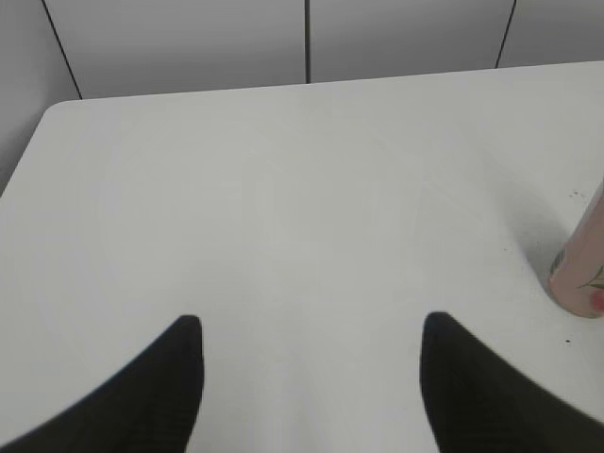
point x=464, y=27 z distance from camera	78.7 centimetres
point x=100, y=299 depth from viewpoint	44.9 centimetres
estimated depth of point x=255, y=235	50.6 centimetres
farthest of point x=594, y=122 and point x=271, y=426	Point x=594, y=122
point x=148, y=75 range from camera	77.8 centimetres
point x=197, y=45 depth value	74.9 centimetres
